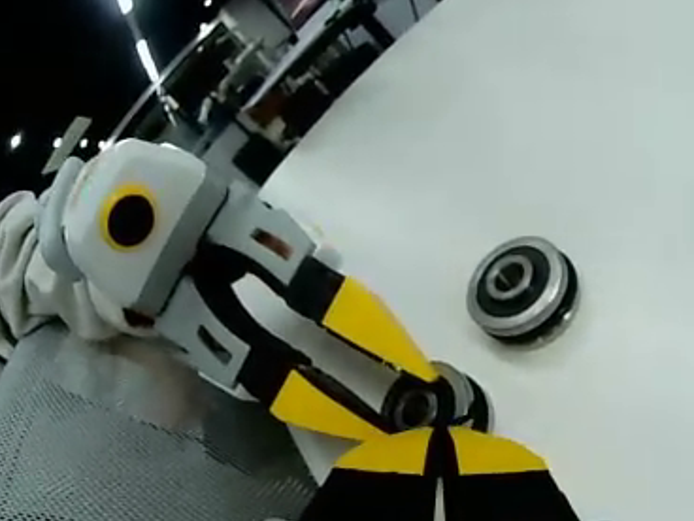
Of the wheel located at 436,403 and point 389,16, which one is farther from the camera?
I'd go with point 389,16.
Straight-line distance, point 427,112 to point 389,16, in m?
They're about 1.863 metres apart.
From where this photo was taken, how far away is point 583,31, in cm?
It's 23.5 centimetres away.
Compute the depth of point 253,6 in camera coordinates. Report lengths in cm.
453.7 centimetres or so.
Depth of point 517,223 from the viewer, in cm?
The camera is 18.0 centimetres from point 517,223.
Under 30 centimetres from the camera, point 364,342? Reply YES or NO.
YES.
